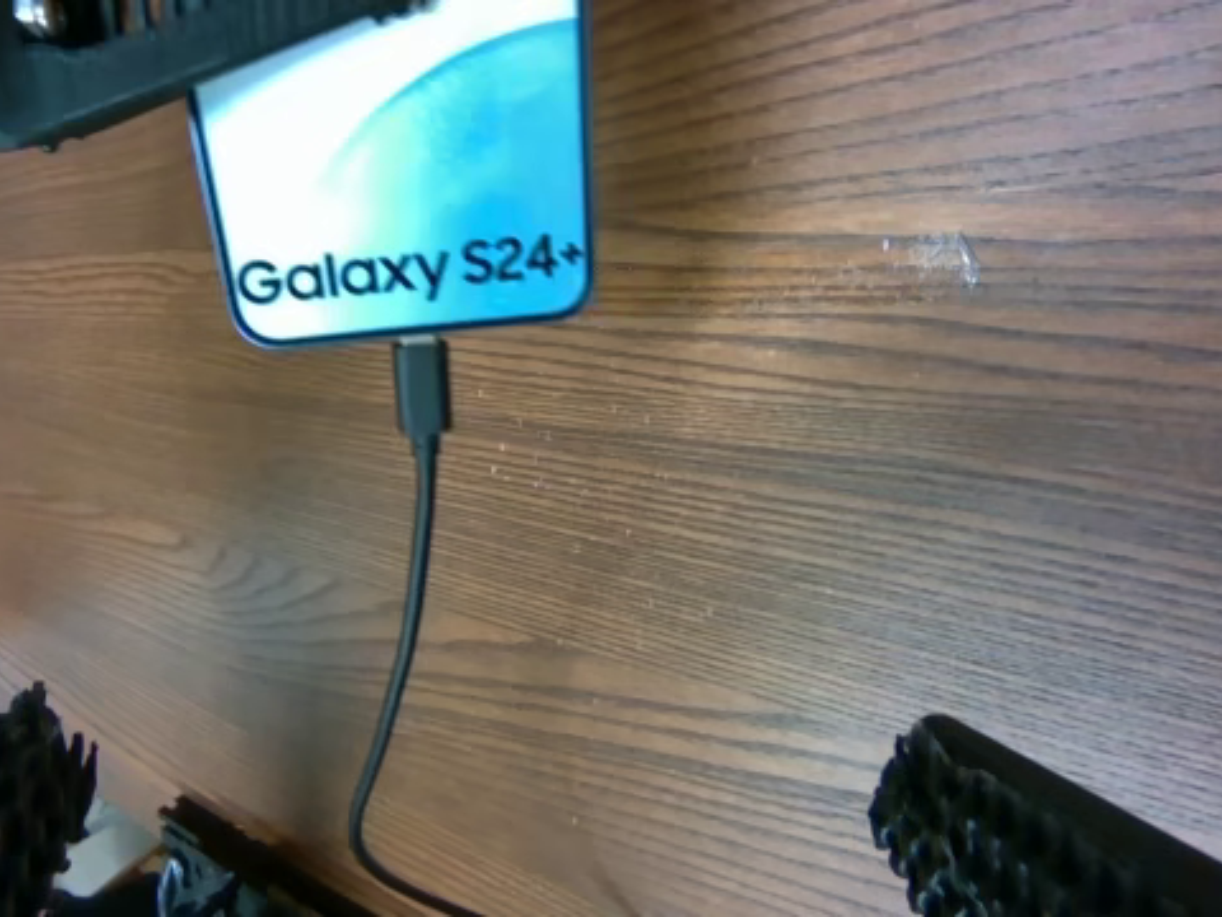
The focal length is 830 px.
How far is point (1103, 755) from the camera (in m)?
0.222
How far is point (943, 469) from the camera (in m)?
0.230
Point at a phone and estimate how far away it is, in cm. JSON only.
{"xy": [395, 138], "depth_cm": 15.2}
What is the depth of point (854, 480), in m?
0.246
